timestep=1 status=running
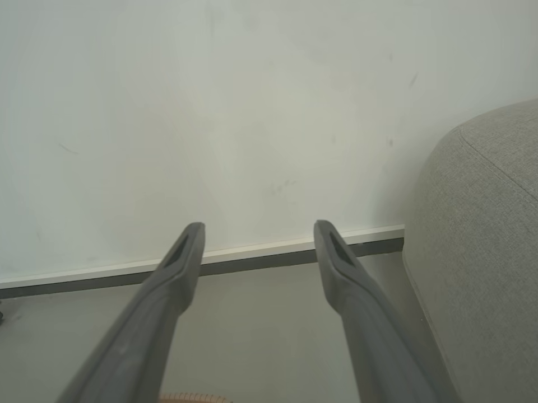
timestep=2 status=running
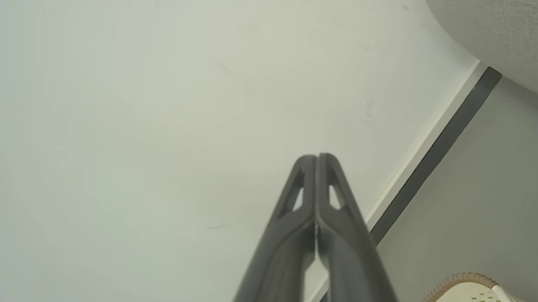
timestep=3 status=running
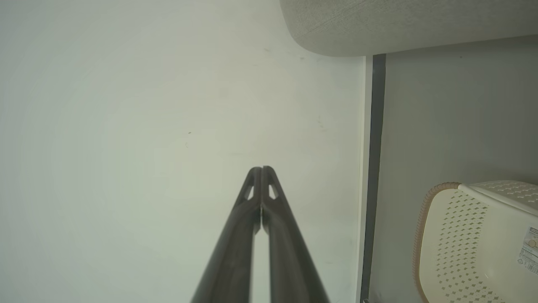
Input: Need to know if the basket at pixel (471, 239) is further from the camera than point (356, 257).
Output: Nope.
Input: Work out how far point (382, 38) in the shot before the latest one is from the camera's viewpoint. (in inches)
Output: 22.3 in.
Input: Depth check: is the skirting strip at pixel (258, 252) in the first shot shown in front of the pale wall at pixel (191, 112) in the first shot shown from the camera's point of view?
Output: Nope.
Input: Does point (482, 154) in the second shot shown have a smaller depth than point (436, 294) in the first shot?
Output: Nope.
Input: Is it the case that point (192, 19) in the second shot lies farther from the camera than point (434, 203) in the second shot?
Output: Nope.
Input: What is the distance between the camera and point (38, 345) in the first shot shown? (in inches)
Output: 23.2 in.
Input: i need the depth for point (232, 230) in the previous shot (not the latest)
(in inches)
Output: 29.6 in.
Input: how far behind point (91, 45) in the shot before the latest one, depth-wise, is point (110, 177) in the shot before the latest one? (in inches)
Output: 4.6 in.
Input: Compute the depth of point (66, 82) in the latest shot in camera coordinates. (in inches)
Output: 18.0 in.
